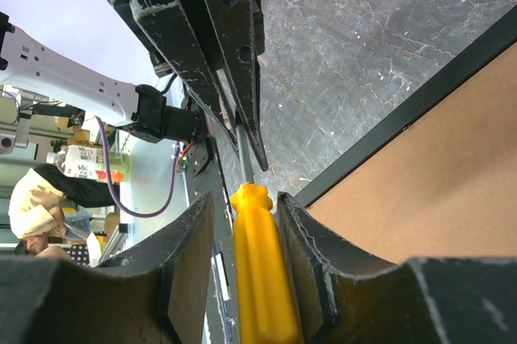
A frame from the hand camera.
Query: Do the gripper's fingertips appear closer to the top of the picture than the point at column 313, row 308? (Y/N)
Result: Y
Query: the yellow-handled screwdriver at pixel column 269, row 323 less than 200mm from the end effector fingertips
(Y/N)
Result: Y
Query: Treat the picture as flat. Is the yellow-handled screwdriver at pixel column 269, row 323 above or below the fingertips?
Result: below
